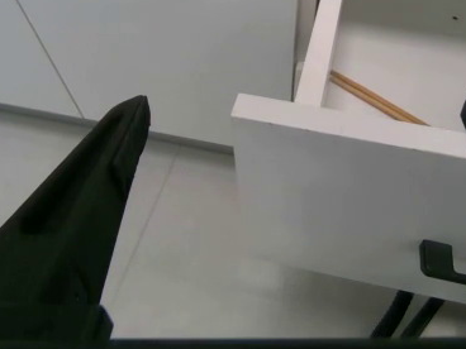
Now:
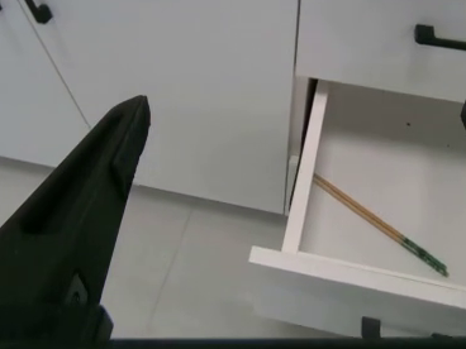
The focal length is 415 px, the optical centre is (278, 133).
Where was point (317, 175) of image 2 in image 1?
[334, 71]
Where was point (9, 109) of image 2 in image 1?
out of view
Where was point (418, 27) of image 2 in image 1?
out of view
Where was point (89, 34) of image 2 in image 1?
out of view
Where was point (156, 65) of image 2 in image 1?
out of view
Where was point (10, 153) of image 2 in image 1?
out of view
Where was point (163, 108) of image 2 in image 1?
out of view
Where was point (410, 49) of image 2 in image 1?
out of view
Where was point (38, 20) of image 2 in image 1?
out of view
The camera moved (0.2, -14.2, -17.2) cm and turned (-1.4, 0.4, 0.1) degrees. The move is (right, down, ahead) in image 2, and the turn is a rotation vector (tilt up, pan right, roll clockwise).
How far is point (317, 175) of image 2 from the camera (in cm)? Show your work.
Same point in image 1: (334, 71)
Lens distortion: small
Corrected for the turn = (334, 71) rotated by (1.4, -0.4, -0.1) degrees = (331, 61)
Disparity in y = 61 - 175 = -114 px
Pixels from centre = 61 - 133 = -72 px
Depth = (focal length · move down - pixels from centre · move ahead) / disparity = (415 · (-14.2) - (-72) · (-17.2)) / (-114) = (-5893 - 1238.4) / (-114) = -7131.4 / (-114) = 62.6 cm
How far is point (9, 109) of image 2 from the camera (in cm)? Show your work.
Same point in image 1: out of view, so can't triangulate
Depth ≈ 75.6 cm
